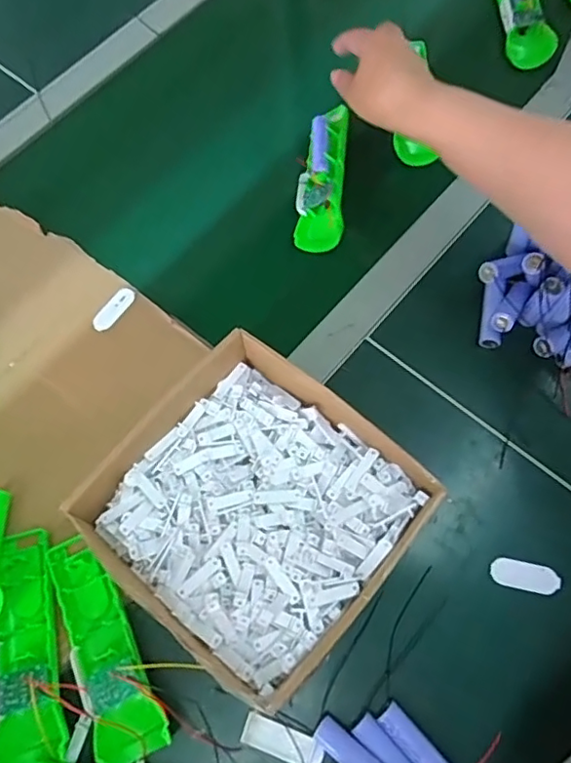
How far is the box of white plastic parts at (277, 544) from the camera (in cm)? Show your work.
Endpoints: (350, 406), (159, 622)
True span ≈ 22.3 cm
Span in the image = √((350 - 159)² + (622 - 406)²) = 288 px
Focal length ≈ 560 px
Distance from the camera = focal length · true span / span in the image = 560 · 22.3 / 288 = 43.4 cm
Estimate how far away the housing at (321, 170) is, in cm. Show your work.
Endpoints: (330, 110), (319, 254)
True span ≈ 14.5 cm
Span in the image = √((330 - 319)² + (254 - 110)²) = 144 px
Distance from the camera = focal length · true span / span in the image = 560 · 14.5 / 144 = 56.4 cm
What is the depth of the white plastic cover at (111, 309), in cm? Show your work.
Endpoints: (133, 289), (95, 331)
True span ≈ 5.5 cm
Span in the image = √((133 - 95)² + (331 - 289)²) = 57 px
Distance from the camera = focal length · true span / span in the image = 560 · 5.5 / 57 = 54.0 cm
